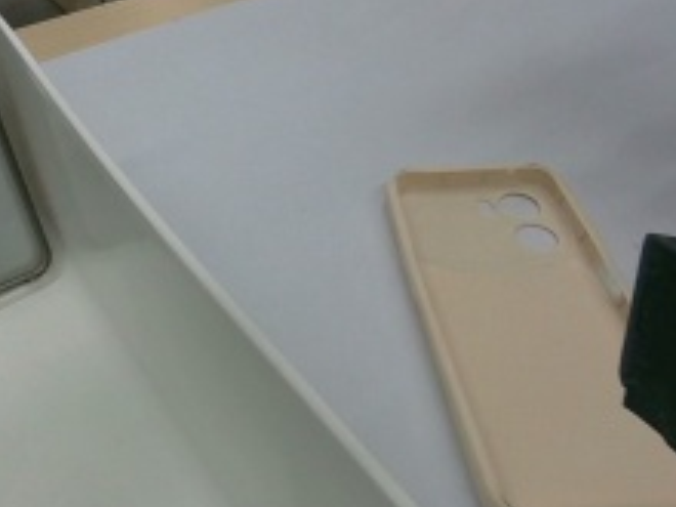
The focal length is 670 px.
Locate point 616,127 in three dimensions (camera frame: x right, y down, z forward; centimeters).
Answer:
(15.0, -7.0, 38.4)

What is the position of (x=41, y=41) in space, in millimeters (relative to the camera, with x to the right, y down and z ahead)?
(-213, -152, 447)

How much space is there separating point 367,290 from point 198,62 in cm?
20.3

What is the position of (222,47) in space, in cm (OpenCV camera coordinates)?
(-7.4, -13.2, 41.5)

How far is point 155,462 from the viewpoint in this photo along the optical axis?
0.702ft

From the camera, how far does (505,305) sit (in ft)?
0.92

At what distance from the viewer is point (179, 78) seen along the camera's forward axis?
38.6 cm

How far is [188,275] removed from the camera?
5.98 inches

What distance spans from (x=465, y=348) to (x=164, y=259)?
141 mm

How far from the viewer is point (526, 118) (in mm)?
384

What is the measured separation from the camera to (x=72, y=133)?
187 mm

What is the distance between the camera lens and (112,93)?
0.37 metres

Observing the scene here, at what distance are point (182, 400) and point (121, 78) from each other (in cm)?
24.8

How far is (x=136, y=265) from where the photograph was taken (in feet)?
0.60

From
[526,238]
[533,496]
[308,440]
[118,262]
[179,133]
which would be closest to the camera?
[308,440]

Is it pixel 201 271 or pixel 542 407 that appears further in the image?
pixel 542 407

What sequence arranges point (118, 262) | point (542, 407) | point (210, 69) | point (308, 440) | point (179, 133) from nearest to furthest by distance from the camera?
point (308, 440), point (118, 262), point (542, 407), point (179, 133), point (210, 69)

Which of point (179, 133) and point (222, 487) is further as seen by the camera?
point (179, 133)

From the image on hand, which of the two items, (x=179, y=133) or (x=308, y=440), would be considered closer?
(x=308, y=440)

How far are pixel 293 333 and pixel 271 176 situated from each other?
9.8 cm

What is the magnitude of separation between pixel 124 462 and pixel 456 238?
17.1cm

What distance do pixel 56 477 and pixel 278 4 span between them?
359 millimetres

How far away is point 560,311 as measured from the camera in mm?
283
